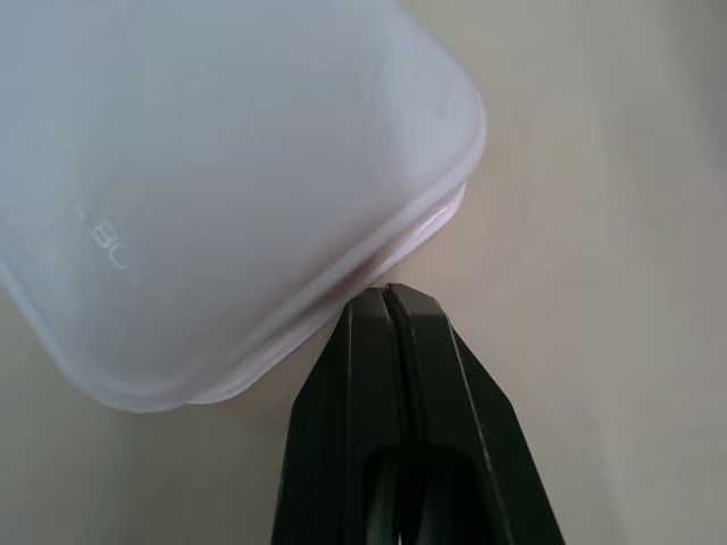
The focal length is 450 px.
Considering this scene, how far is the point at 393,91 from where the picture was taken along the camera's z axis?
0.283 ft

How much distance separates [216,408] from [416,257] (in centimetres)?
4.8

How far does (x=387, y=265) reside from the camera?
0.288ft

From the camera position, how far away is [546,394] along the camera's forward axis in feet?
0.30

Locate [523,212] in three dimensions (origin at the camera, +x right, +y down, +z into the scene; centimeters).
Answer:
(3.6, -1.3, 9.7)

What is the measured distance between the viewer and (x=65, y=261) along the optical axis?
0.275ft

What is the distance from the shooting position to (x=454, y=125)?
0.09 meters

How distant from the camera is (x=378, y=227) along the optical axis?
8.3cm

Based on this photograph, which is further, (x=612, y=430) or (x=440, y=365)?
(x=612, y=430)

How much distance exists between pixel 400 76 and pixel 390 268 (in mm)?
37

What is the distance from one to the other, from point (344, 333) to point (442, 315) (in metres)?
0.02

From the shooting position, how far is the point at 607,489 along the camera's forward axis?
0.09m

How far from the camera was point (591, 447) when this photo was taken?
0.294 ft

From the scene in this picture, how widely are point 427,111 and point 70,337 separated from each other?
79mm

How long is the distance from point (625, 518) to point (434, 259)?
62 millimetres

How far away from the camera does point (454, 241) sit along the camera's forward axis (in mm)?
92

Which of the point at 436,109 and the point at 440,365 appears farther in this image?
the point at 436,109

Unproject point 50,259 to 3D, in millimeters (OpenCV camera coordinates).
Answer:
(-58, -2, 84)

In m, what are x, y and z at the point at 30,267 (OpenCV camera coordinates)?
(-0.062, -0.001, 0.084)

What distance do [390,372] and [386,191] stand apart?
36 millimetres
